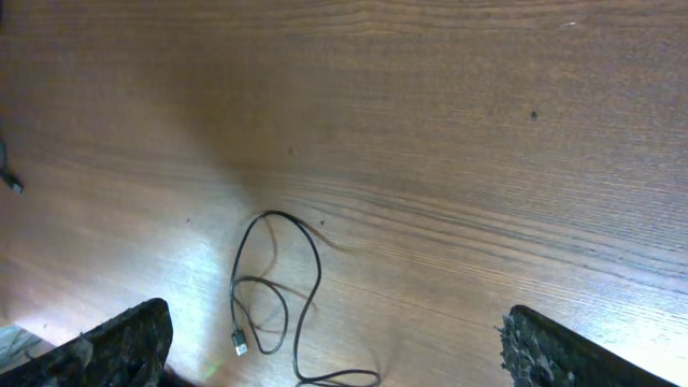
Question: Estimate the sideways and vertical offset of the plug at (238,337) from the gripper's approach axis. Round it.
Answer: Move the gripper 0.13 meters to the left and 0.27 meters down.

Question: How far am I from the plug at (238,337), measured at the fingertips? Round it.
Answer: Distance is 0.39 meters.

